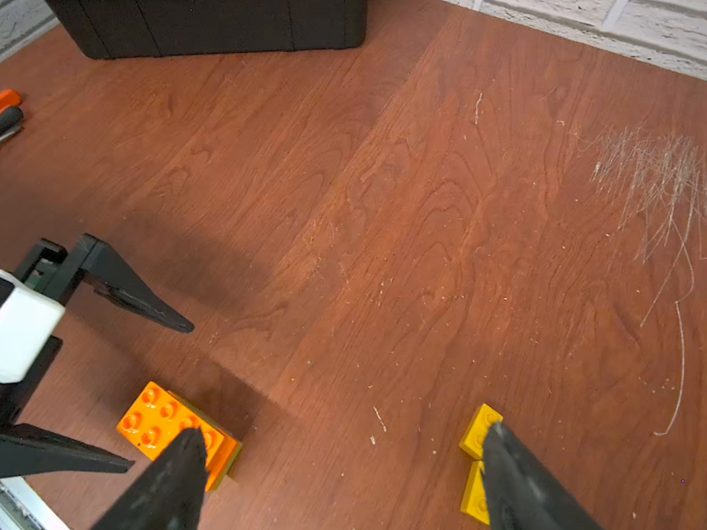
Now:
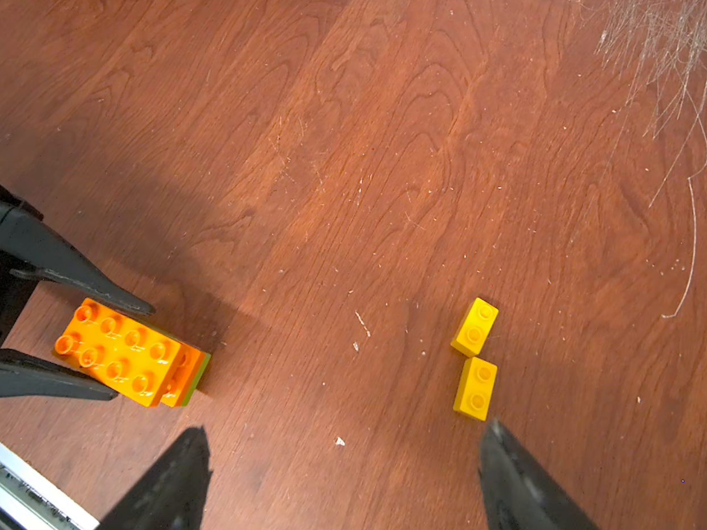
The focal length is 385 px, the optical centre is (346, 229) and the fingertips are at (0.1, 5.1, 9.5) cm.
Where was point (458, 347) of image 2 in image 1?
[465, 449]
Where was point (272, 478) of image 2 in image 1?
out of view
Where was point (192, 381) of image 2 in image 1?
[228, 464]
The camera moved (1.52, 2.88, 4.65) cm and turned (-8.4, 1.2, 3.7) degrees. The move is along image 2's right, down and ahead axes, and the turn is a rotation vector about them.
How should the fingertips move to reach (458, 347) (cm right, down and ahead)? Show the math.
Match in image 1: (465, 449)
Lens distortion: small, but non-square pixels can throw off triangulation
Estimated depth ≈ 25.7 cm
Right of the camera ≈ 7.5 cm
Down from the camera ≈ 7.3 cm
From the fingertips = (right, down, depth) - fingertips = (7.5, 7.3, 25.7) - (0.1, 5.1, 9.5) = (7.4, 2.2, 16.2) cm
If I closed now, would that point be between the fingertips? no
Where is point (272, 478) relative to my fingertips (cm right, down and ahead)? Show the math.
Match in image 1: out of view, so can't triangulate
Estimated depth ≈ 23.6 cm
Right of the camera ≈ -4.5 cm
Down from the camera ≈ 14.3 cm
From the fingertips = (right, down, depth) - fingertips = (-4.5, 14.3, 23.6) - (0.1, 5.1, 9.5) = (-4.6, 9.2, 14.1) cm
If I closed now, would that point be between the fingertips? no
